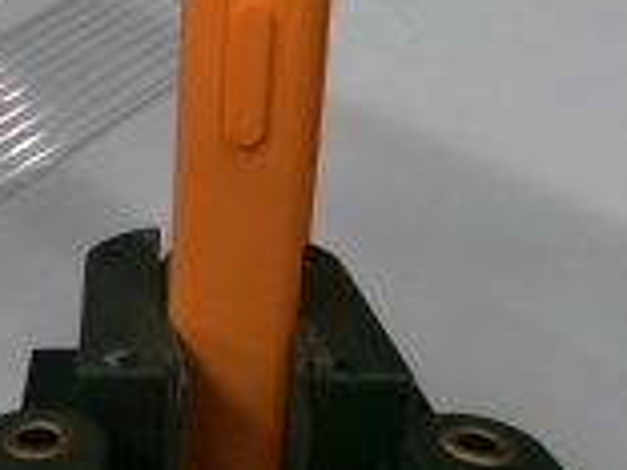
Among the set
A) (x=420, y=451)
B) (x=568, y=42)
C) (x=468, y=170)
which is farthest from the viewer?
(x=568, y=42)

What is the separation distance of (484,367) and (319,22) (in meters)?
0.162

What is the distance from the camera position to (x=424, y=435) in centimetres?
7.4

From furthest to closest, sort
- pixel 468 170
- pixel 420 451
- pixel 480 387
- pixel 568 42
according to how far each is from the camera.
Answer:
pixel 568 42
pixel 468 170
pixel 480 387
pixel 420 451

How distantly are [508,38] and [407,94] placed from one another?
0.046m

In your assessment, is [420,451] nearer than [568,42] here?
Yes

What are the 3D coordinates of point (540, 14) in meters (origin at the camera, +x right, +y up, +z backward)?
(0.077, 0.078, -0.334)

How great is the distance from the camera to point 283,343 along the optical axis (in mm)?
83

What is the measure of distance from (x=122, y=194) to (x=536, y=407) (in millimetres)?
137

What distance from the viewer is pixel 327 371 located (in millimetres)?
76

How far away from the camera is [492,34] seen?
32.6cm

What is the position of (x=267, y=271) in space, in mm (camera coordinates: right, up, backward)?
(-4, -3, -80)

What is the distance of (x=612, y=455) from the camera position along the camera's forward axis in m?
0.205

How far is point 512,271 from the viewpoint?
24.5 cm

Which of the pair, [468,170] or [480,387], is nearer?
[480,387]

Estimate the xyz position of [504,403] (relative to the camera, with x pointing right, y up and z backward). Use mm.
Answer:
(42, -39, -215)

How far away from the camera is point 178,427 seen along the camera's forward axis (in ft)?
0.250

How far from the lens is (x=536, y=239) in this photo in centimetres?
25.4

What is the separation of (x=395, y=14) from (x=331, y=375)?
28.2 cm

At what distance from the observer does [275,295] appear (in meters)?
0.081

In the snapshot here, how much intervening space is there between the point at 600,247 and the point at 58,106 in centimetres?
18.6

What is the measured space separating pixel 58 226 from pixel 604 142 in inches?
6.51

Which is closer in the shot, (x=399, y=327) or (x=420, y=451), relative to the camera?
(x=420, y=451)
